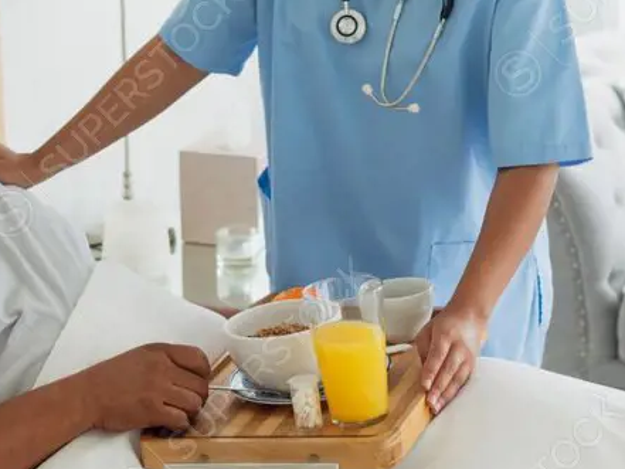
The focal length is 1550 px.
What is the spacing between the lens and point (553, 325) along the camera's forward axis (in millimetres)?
3208

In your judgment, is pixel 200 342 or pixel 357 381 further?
pixel 200 342

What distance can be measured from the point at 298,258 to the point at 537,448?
59 centimetres

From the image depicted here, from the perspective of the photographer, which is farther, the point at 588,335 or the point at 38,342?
the point at 588,335

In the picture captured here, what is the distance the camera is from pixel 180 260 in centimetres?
319

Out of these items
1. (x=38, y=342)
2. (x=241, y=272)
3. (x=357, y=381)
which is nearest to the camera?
(x=357, y=381)

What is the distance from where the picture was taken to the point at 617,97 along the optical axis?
11.2ft

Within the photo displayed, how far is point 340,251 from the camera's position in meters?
2.16

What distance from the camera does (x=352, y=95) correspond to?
205 cm

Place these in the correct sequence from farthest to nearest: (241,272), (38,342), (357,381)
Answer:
(241,272), (38,342), (357,381)

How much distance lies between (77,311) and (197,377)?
0.93ft

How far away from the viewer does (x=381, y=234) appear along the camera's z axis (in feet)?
6.95

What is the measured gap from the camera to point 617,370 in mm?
3213

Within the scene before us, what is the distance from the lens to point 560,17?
1945 millimetres

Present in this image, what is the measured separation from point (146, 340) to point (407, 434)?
18.3 inches

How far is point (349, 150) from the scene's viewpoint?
208 centimetres

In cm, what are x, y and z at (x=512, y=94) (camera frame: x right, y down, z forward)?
(24, -17, 191)

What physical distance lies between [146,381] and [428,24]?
0.59 meters

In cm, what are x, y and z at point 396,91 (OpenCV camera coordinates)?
(11, -19, 201)

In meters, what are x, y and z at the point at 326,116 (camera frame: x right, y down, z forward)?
(0.02, -0.16, 2.09)

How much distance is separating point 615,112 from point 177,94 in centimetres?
143

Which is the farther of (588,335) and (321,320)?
(588,335)

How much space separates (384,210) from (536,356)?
336mm
